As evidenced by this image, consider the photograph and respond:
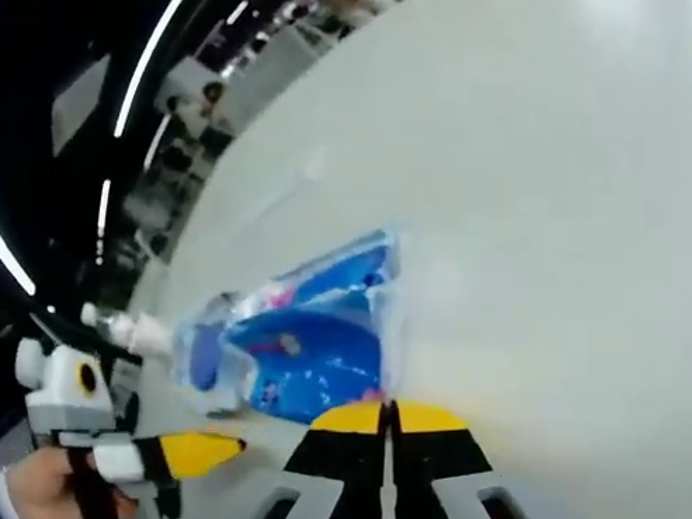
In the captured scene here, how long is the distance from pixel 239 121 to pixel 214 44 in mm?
2710

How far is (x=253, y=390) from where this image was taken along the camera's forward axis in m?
0.187

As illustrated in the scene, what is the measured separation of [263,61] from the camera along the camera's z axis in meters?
0.824

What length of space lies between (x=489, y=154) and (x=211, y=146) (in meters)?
3.782

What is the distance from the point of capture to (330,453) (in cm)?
7.0

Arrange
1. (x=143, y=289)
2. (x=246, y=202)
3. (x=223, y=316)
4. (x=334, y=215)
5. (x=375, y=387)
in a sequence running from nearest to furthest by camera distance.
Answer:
1. (x=375, y=387)
2. (x=334, y=215)
3. (x=223, y=316)
4. (x=246, y=202)
5. (x=143, y=289)

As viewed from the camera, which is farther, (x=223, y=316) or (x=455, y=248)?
(x=223, y=316)

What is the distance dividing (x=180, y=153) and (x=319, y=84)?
4.342 m

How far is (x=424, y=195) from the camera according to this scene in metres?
0.169

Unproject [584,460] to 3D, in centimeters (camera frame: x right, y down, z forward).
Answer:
(7.9, 7.0, 5.8)

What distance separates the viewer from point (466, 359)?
0.362 ft

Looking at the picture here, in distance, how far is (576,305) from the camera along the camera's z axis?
8.6cm

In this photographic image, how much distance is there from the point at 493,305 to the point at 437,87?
0.195m

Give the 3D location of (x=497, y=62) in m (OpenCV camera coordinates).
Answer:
(0.115, -0.159, 0.175)

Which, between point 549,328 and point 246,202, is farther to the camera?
point 246,202

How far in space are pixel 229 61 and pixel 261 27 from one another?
22.00 inches

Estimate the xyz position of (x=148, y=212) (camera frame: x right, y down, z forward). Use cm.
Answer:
(-334.5, -78.9, 414.4)

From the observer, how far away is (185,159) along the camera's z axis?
3892 mm

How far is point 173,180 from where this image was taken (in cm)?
412.9

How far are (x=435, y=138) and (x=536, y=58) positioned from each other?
0.353ft

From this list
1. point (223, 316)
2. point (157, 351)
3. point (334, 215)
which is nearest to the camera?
point (334, 215)

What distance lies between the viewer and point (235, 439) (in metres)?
0.143
